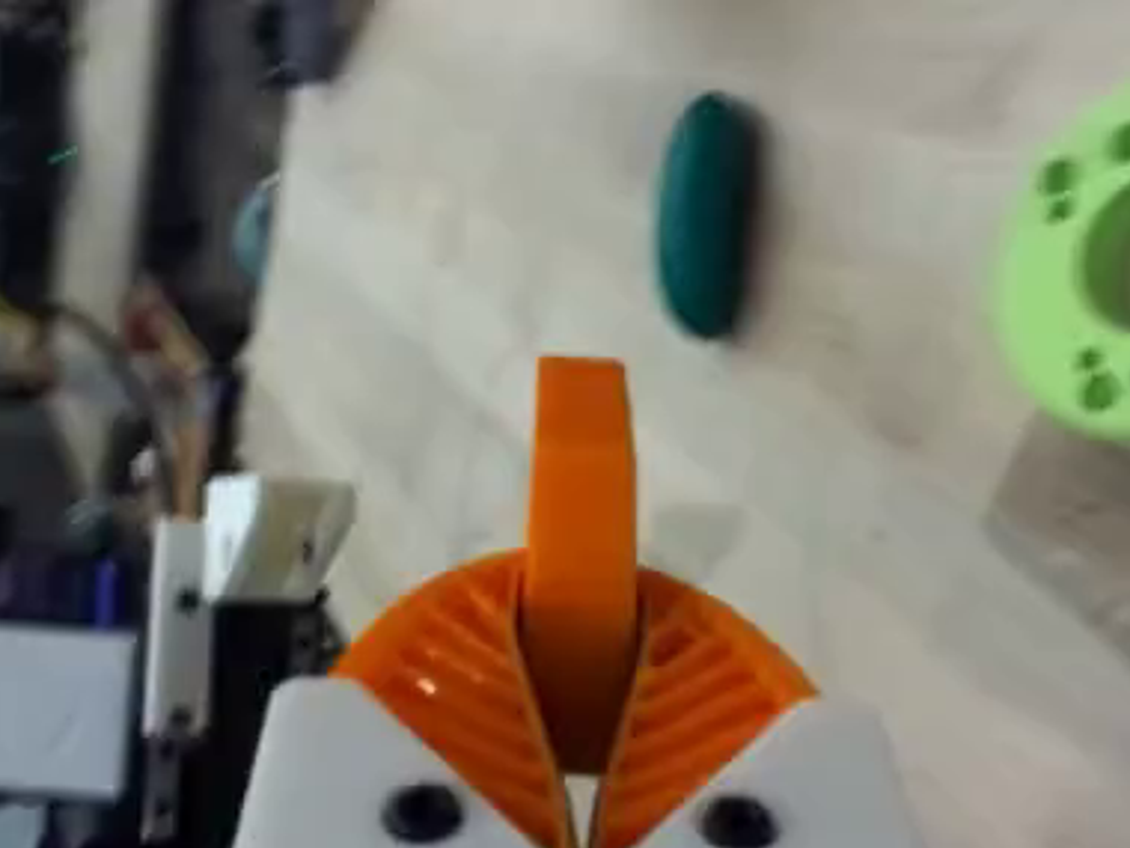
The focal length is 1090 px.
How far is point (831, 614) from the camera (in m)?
0.363
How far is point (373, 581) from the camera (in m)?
0.701
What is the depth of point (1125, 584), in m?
0.278
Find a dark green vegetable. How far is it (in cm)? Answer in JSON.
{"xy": [709, 177], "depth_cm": 39.3}
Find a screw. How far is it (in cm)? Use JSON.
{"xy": [426, 804], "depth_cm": 11.7}
